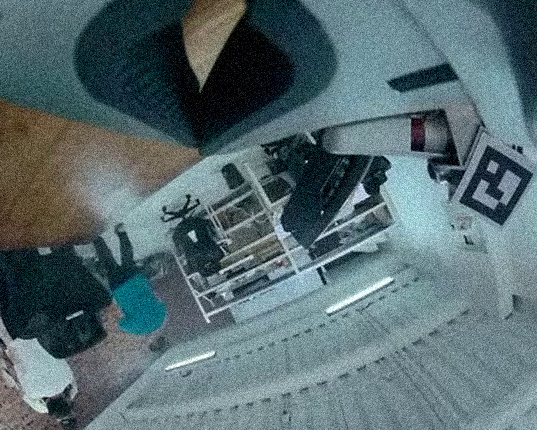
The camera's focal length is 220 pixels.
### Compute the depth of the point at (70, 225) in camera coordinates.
That's 0.5 metres.

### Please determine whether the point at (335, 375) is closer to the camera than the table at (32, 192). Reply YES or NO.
NO

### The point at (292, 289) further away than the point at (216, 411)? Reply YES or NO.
YES

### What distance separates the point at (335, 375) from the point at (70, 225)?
Close to 2.7 metres.

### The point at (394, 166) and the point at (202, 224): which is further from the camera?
the point at (394, 166)

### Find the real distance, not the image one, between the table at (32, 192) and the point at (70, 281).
Around 0.7 metres, point to point.

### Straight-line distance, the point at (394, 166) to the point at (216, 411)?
Looks like 4.0 metres.

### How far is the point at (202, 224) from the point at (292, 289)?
Around 2.2 metres.

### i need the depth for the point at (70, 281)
The point at (70, 281) sits about 0.7 metres away.

